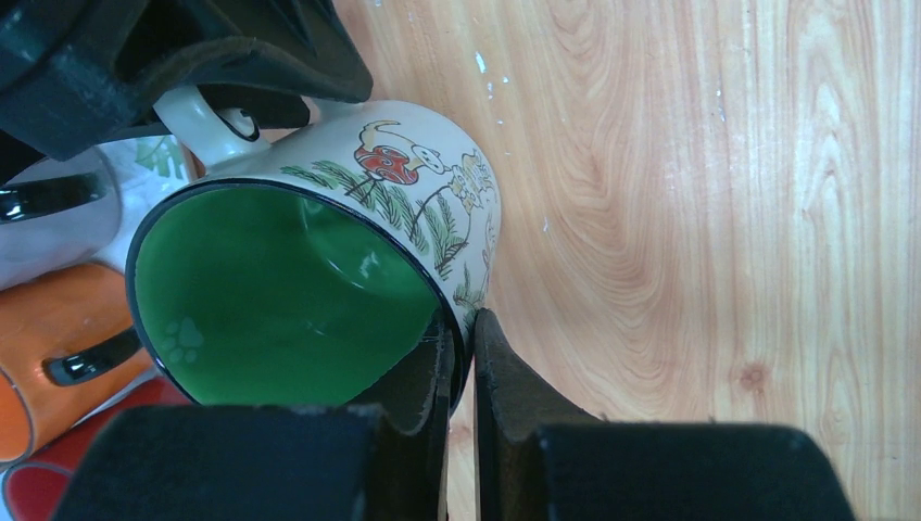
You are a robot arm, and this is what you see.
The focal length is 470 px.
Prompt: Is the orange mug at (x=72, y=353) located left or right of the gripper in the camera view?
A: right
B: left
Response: B

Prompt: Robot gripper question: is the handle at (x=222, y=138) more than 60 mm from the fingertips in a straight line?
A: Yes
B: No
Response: A

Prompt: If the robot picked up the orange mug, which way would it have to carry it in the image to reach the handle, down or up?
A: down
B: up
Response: B

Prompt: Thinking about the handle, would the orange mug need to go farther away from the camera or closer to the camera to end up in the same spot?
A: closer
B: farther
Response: A

